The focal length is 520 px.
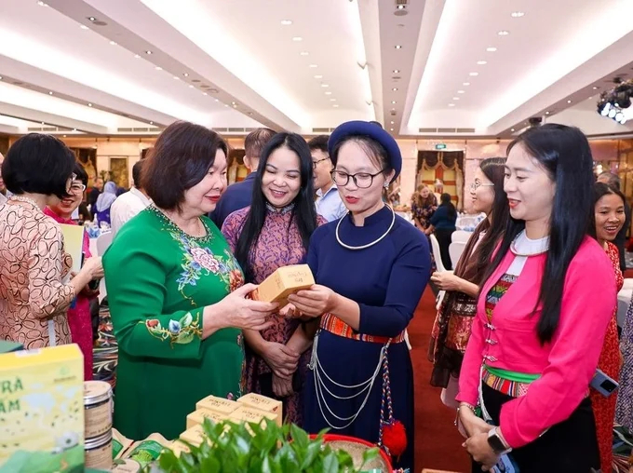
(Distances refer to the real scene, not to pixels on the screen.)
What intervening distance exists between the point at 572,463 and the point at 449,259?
25.1ft

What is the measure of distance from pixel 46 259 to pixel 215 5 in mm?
5634

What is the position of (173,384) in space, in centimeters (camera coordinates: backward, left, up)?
(-156, 43, -44)

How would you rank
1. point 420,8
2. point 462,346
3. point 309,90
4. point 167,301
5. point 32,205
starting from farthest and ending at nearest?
1. point 309,90
2. point 420,8
3. point 462,346
4. point 32,205
5. point 167,301

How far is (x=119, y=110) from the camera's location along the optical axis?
1264 cm

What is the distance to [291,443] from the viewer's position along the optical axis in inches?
32.5

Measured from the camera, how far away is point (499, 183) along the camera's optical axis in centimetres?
247

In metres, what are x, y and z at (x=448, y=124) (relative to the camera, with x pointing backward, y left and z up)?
(-16.39, -4.11, 3.50)

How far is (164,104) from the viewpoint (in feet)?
47.1

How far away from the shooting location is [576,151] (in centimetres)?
135

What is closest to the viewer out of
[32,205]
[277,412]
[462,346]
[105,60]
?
[277,412]

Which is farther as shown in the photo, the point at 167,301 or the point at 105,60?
the point at 105,60

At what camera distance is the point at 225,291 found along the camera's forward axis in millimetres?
1610

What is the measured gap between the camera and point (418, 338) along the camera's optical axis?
5.57 meters

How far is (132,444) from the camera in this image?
117cm

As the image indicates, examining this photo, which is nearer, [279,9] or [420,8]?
[420,8]

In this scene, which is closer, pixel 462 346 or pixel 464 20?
pixel 462 346

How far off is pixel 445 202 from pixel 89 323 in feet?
22.4

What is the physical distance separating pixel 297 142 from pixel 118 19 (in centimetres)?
492

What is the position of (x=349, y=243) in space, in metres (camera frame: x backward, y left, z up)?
(-1.77, -0.11, -0.02)

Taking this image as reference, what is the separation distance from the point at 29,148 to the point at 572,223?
204 cm

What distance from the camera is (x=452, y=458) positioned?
3096 millimetres

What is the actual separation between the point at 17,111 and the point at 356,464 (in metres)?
15.1
